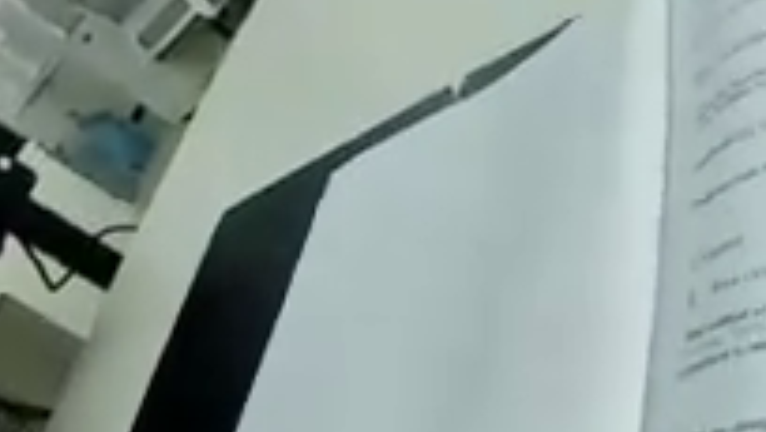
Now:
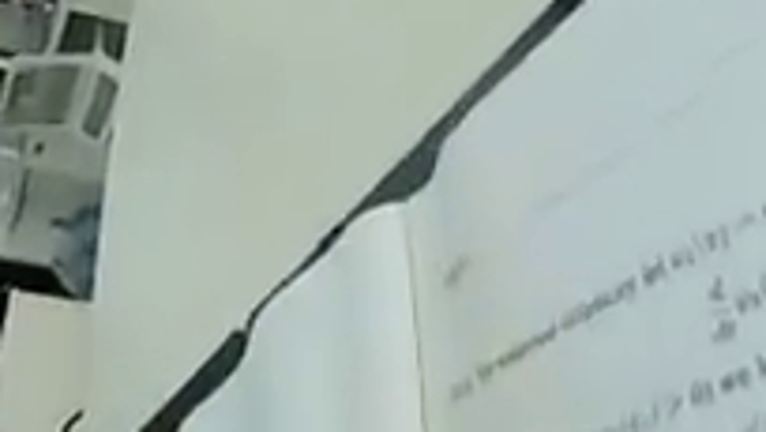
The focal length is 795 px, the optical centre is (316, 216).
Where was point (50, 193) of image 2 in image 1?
[75, 86]
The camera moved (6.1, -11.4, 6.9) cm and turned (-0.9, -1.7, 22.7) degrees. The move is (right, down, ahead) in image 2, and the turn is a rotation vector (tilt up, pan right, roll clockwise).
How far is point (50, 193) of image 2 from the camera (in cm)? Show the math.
Match in image 1: (75, 86)
Lens distortion: too large to triangulate
Estimated depth ≈ 379.2 cm
